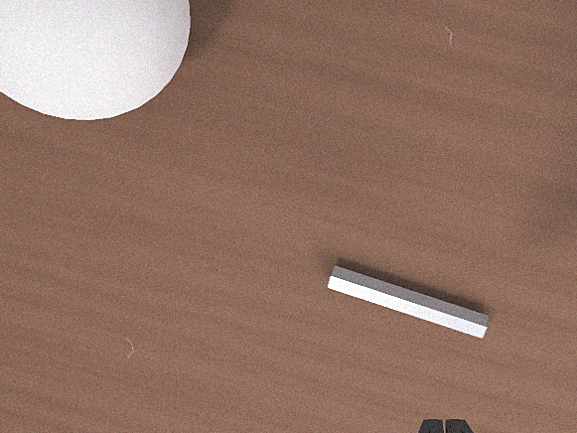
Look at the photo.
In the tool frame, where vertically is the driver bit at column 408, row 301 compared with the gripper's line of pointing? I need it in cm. up 0.7
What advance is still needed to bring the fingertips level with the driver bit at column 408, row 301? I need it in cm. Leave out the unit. 5.5
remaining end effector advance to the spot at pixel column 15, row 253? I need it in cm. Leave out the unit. 7.9
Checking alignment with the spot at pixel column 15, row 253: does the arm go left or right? left
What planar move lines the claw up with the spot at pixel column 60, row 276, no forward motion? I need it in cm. left 13.1, up 0.4
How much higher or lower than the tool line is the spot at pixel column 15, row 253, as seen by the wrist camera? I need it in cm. up 1.2
